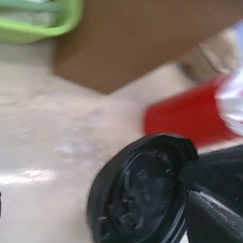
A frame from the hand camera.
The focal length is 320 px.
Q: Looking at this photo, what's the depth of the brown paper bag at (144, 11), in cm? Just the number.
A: 33.9
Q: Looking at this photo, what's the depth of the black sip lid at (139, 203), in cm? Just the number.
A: 19.0
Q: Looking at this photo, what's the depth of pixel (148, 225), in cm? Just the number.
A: 19.4
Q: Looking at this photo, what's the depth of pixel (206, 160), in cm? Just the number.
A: 20.6
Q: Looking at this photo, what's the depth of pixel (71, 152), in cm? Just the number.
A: 45.0
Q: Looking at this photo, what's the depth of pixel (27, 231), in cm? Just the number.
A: 37.6
